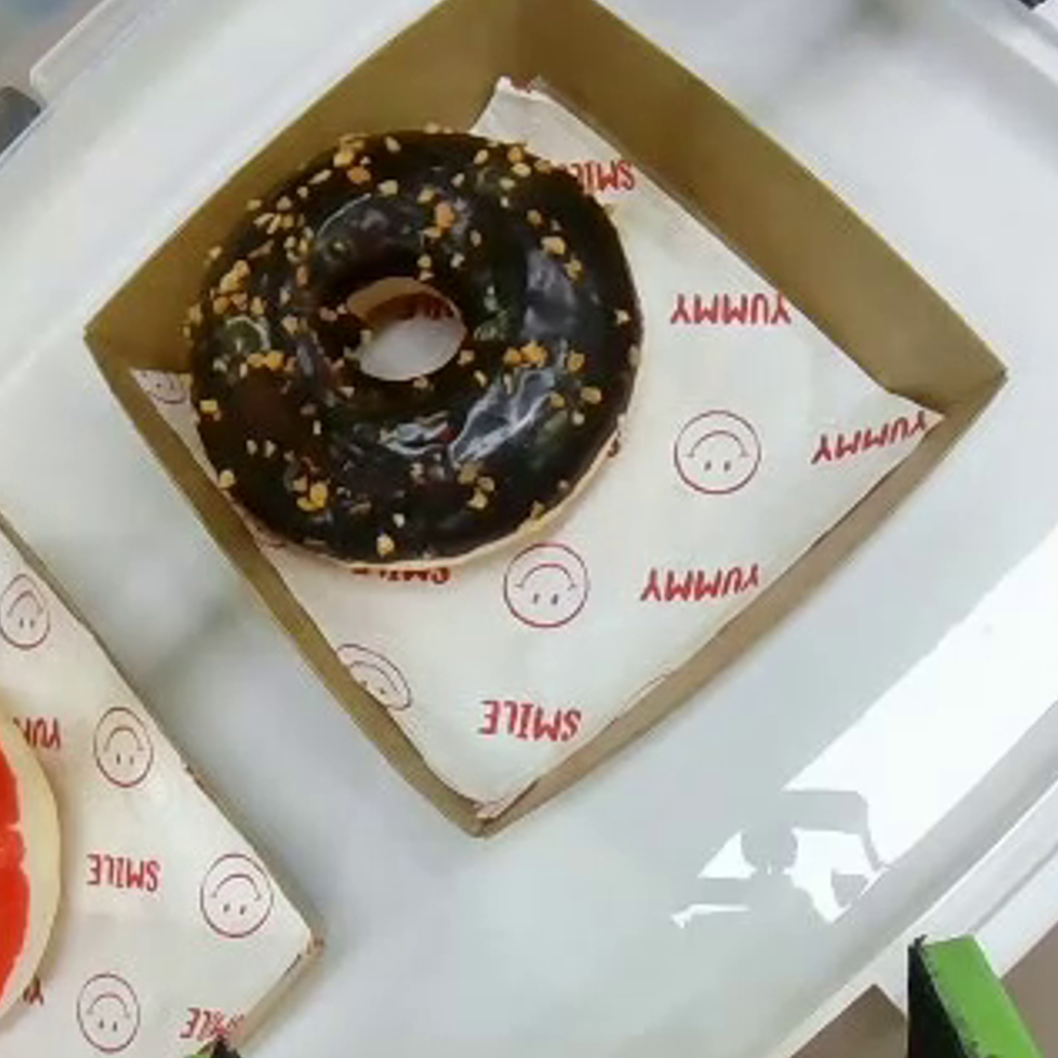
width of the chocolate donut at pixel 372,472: 3.5 in
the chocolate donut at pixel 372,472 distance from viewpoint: 8.9 in
